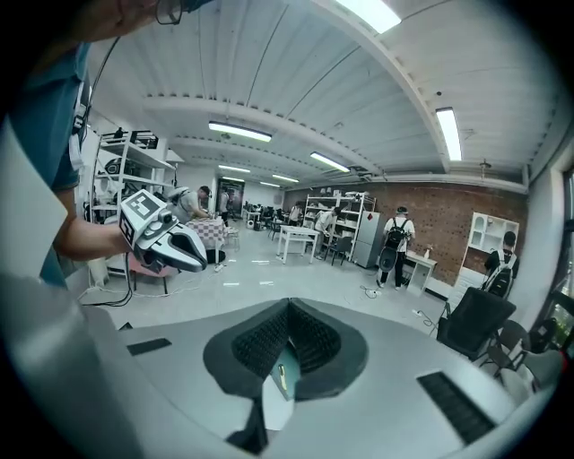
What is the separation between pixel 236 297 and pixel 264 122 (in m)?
3.384

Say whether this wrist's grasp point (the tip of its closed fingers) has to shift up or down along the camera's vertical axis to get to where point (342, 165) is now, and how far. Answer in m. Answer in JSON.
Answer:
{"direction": "up", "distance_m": 2.031}

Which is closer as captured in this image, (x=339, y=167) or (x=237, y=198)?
(x=339, y=167)

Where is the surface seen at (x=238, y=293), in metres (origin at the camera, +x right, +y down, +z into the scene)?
(-0.773, 0.985, 2.017)

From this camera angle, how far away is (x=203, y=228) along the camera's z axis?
8.216ft

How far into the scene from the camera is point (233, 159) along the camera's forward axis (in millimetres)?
5650

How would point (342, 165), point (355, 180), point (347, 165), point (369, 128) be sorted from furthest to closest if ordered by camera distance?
1. point (355, 180)
2. point (347, 165)
3. point (342, 165)
4. point (369, 128)

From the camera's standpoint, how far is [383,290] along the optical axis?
2.556m

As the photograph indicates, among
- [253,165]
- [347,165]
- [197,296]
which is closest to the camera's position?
[197,296]

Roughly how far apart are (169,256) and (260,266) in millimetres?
3034

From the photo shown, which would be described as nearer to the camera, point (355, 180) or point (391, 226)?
point (391, 226)

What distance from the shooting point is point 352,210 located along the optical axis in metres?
4.693

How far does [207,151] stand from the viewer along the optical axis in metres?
4.730

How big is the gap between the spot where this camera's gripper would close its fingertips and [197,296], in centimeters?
226.8

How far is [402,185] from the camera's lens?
335.6 cm

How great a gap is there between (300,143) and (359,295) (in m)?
4.199

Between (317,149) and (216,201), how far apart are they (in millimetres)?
5700

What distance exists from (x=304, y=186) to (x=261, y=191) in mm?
2271

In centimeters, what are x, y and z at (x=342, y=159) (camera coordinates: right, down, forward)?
(184.7, -242.6, 396.2)

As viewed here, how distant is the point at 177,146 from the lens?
13.280ft

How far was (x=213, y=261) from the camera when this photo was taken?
2.814 metres

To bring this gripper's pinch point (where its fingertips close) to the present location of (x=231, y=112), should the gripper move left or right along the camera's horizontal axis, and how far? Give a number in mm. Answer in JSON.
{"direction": "left", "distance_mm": 1062}

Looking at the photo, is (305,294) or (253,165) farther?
(253,165)

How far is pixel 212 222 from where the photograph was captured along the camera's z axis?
2.574m

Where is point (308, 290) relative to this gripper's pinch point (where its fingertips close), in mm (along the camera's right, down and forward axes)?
(437, 1027, 2312)

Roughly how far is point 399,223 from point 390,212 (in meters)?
1.723

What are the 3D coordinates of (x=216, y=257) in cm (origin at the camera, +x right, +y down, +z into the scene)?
(-155.4, 56.2, 281.8)
